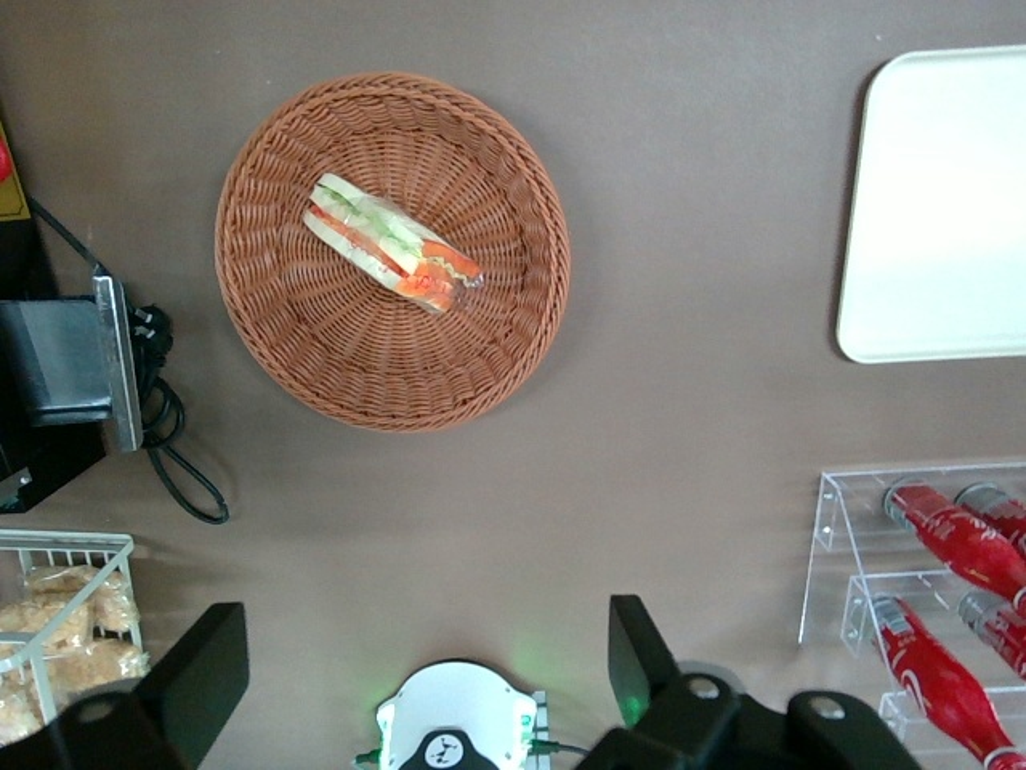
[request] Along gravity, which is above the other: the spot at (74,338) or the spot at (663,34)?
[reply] the spot at (74,338)
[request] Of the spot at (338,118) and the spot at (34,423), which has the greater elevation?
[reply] the spot at (34,423)
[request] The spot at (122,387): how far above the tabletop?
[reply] 4.4 inches
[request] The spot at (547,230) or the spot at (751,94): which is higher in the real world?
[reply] the spot at (547,230)
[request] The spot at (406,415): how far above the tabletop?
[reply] 1.8 inches
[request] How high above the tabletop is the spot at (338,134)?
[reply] 0.7 inches
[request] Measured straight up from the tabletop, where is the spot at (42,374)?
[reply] 3.2 inches
